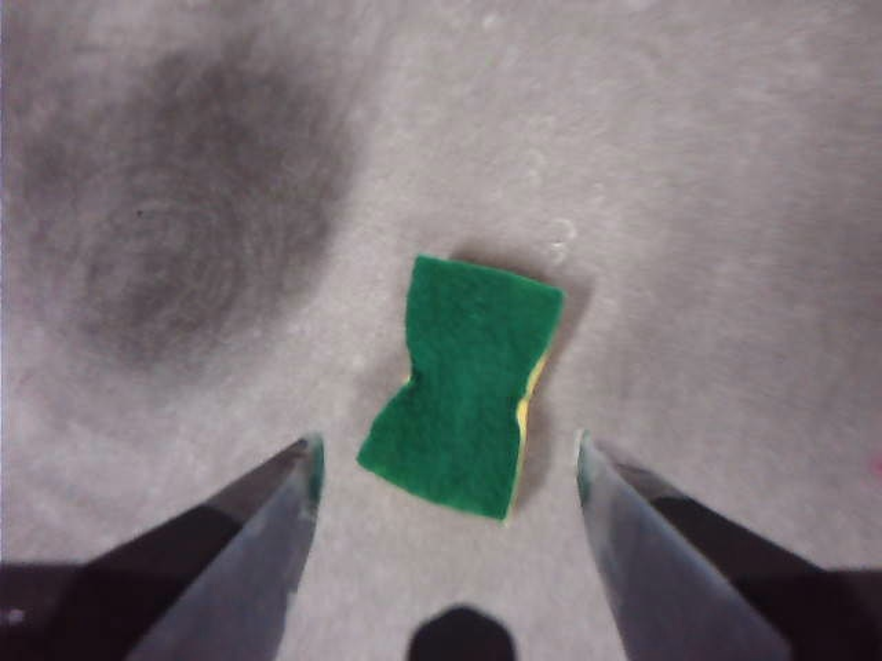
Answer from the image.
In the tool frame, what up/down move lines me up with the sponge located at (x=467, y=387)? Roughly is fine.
down: 2 inches
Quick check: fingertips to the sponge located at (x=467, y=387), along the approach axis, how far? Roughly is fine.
5 inches
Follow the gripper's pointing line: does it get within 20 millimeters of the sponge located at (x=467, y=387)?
no
